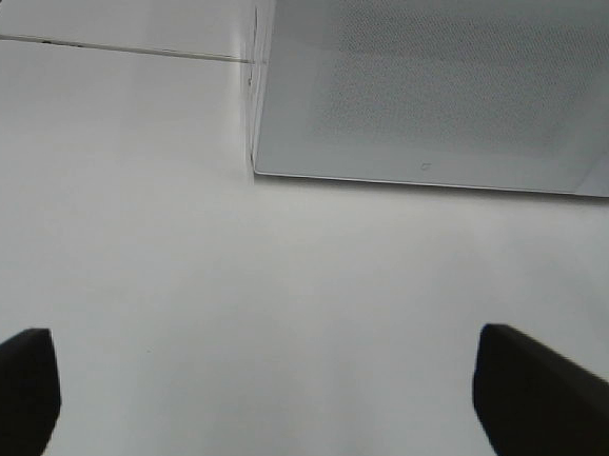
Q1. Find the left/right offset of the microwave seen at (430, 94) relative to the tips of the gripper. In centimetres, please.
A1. 14.5 cm right.

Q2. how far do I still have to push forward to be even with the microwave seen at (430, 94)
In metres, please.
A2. 0.363 m.

